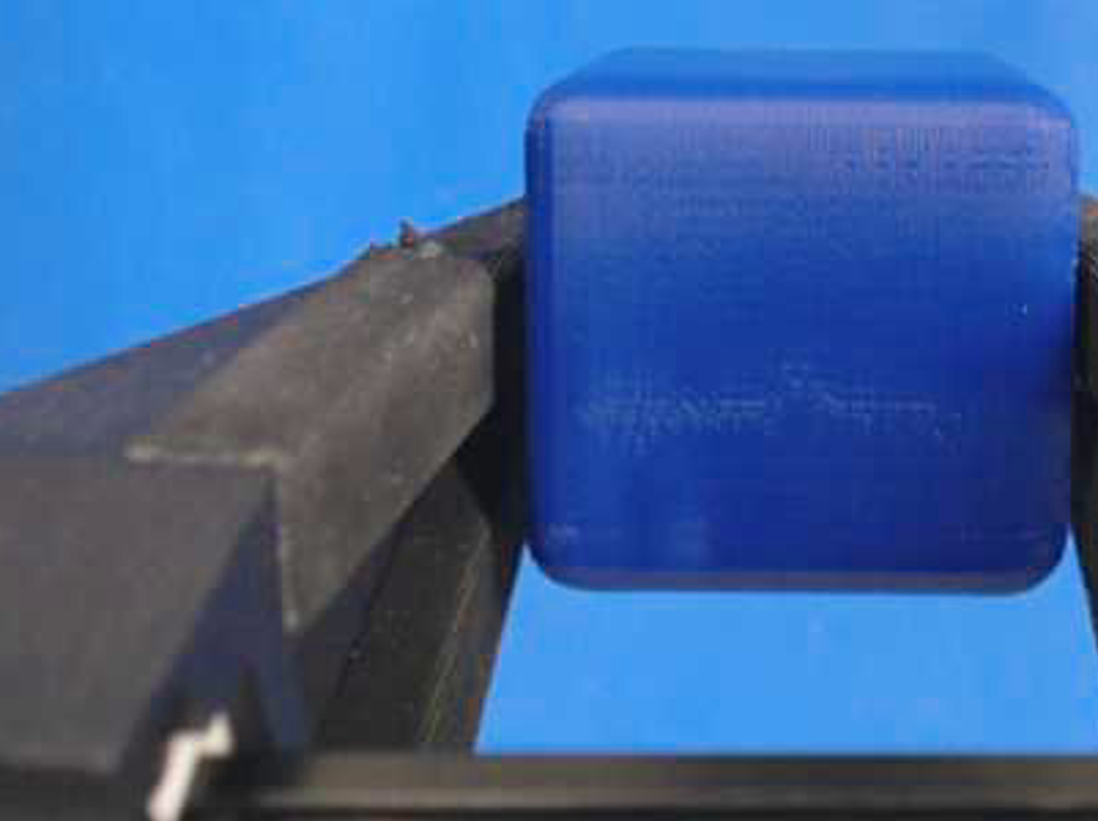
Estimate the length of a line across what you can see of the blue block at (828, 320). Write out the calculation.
True size: about 4.1 cm
Opposite edges: (528, 318), (1075, 323)
Size in pixels = sqrt((1075 - 528)^2 + (323 - 318)^2) = 547 px
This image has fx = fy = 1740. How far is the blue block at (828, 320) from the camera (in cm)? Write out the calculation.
Distance = focal length * true size / size in pixels = 1740 * 4.1 / 547 = 13.0 cm
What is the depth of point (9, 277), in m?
0.360
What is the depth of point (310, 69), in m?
0.359
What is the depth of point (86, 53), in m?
0.357
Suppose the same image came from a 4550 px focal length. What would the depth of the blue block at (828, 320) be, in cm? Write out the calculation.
Distance = focal length * true size / size in pixels = 4550 * 4.1 / 547 = 34.1 cm
